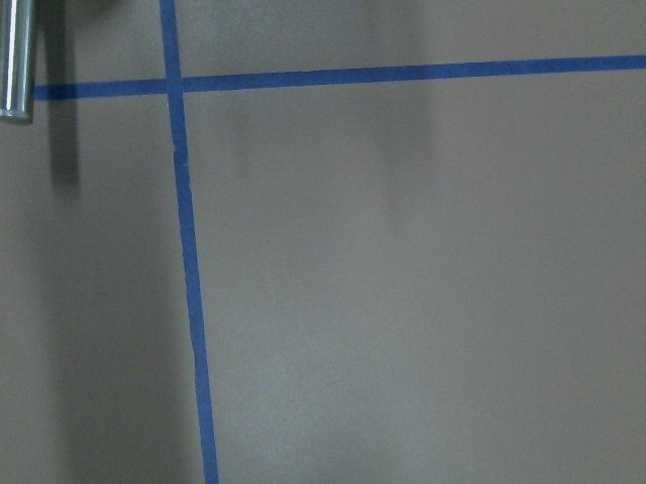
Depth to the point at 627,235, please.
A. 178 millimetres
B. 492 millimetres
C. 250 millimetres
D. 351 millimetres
D
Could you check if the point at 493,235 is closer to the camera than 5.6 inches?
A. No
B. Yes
A
